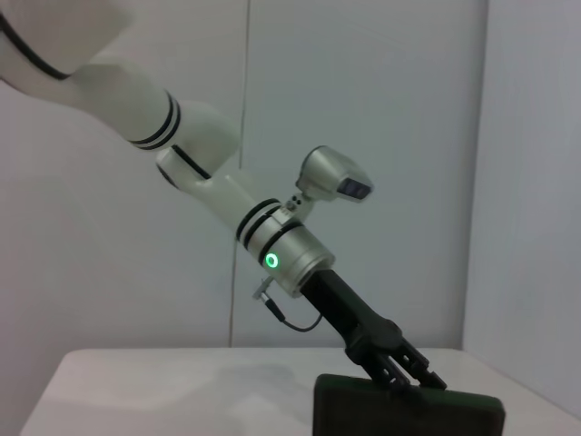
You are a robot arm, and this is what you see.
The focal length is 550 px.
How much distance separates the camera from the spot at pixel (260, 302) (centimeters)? 72 centimeters
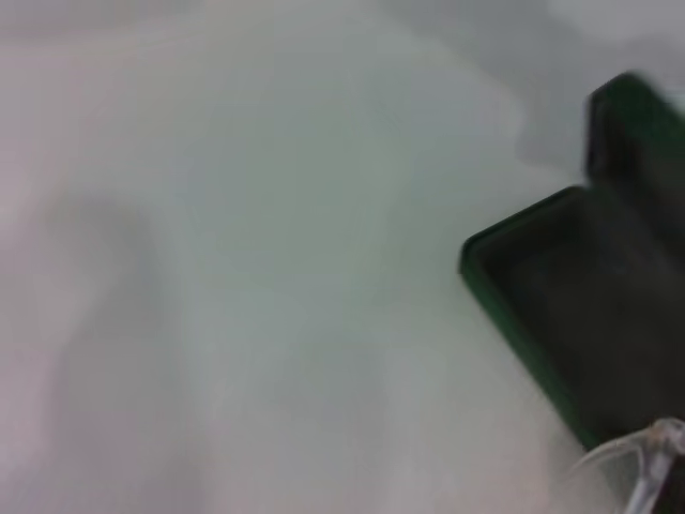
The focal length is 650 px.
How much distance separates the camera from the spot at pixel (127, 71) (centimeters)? 30 centimeters
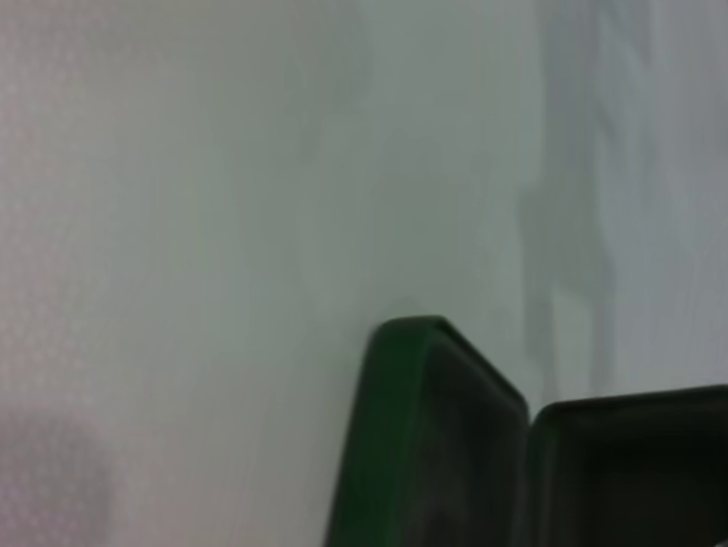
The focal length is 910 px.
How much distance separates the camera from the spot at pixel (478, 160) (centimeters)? 24 centimeters
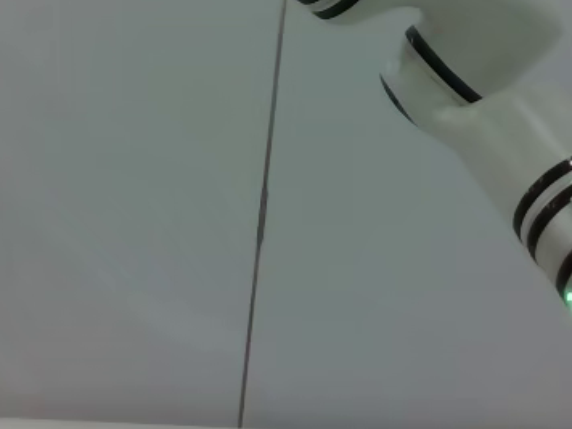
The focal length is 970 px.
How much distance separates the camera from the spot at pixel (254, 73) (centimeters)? 72 centimeters
